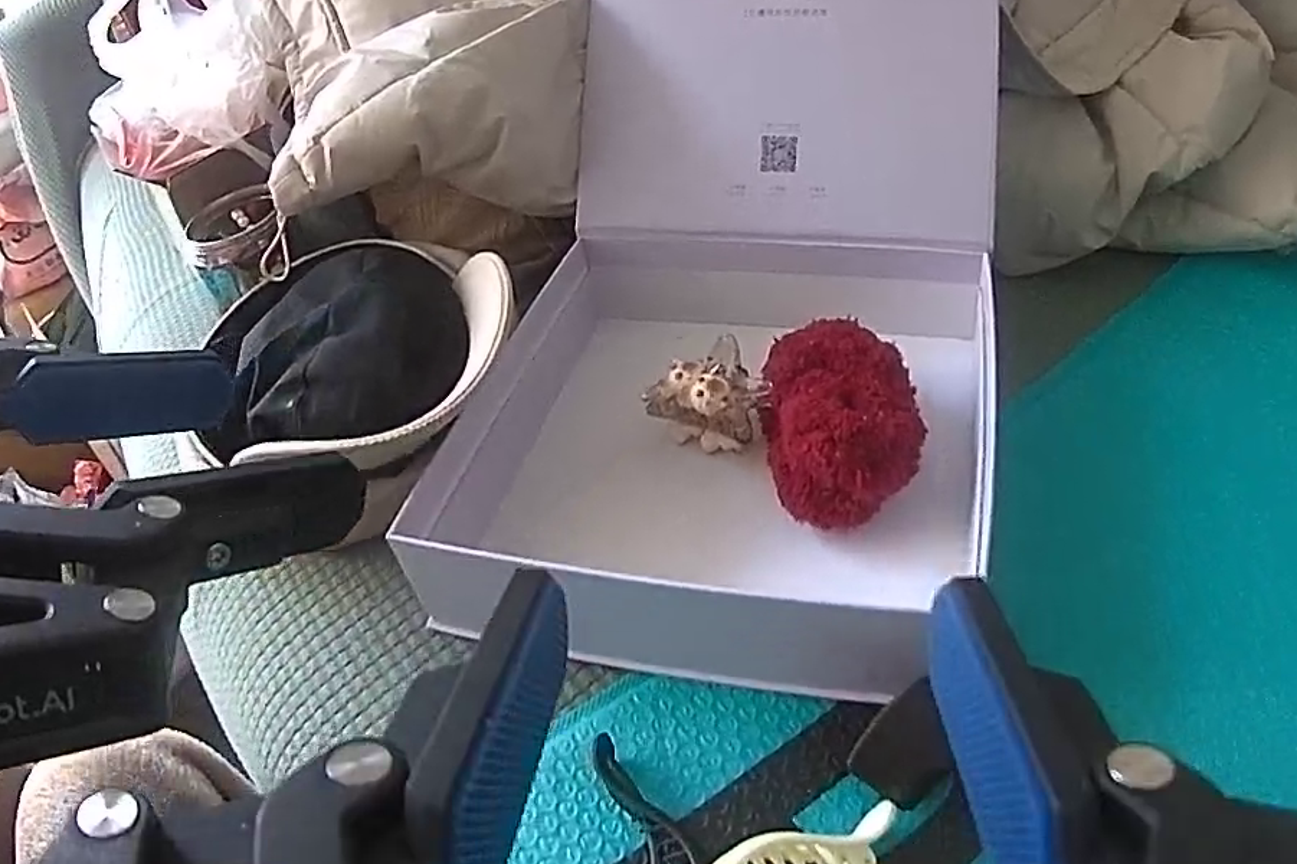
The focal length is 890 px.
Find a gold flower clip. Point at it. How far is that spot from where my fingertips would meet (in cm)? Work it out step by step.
Where the fingertips would meet: pixel (751, 602), depth ≈ 12.9 cm
Gold flower clip: pixel (703, 399), depth ≈ 39.2 cm
Ahead = object depth - fingertip depth = 39.2 - 12.9 = 26.3 cm
Right of the fingertips ≈ -1.9 cm
Down from the fingertips ≈ -1.8 cm
Distance = √(ahead² + right² + down²) = √(26.3² + (-1.9)² + (-1.8)²) = 26.4 cm
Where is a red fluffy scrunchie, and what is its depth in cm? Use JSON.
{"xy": [847, 431], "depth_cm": 34.8}
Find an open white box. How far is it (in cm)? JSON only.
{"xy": [955, 399], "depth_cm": 43.4}
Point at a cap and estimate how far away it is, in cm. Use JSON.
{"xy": [364, 359], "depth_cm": 39.7}
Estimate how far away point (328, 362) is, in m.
0.395
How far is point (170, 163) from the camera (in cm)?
48.6
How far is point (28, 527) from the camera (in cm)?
9.3
